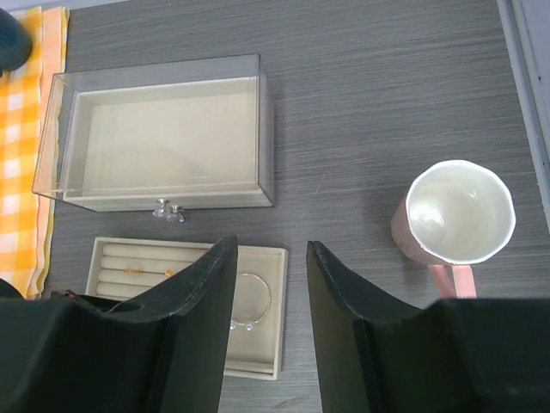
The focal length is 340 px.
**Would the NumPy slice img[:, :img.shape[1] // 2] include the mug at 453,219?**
no

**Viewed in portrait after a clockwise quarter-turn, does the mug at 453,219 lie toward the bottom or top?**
bottom

